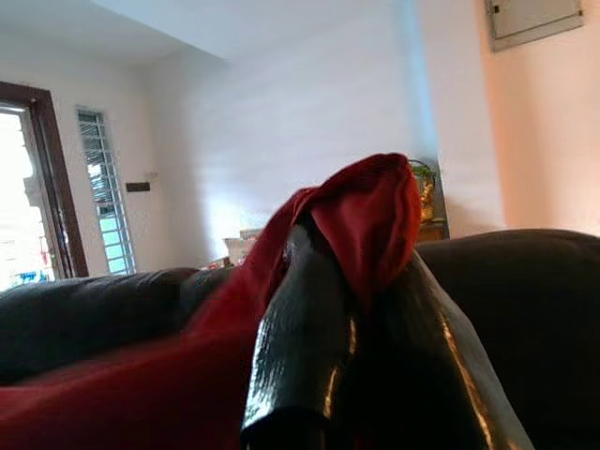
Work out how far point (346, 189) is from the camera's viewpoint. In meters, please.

0.088

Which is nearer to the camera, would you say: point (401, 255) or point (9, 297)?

point (401, 255)

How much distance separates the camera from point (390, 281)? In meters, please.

0.062

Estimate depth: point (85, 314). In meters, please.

0.810

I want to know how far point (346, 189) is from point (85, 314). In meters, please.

0.886

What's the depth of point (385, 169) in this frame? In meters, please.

0.084

